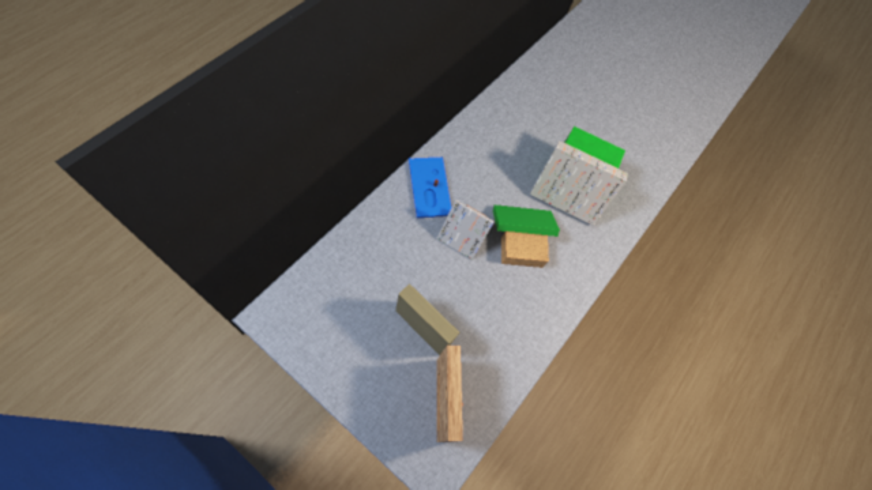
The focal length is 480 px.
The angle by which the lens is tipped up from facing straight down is 24 deg.
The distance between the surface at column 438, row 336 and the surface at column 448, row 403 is 13.1 cm.
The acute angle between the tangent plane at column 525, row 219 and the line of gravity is 59 deg.
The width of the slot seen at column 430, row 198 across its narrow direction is 2.8 cm.
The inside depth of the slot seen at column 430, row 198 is 0.7 cm.
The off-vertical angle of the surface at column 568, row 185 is 22 deg.
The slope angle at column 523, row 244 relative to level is 0 deg.
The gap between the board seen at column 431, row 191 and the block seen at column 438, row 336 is 20.1 cm.
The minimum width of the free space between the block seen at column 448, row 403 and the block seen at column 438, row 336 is 0.8 cm.
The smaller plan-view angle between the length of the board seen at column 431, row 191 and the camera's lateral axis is 82 deg.
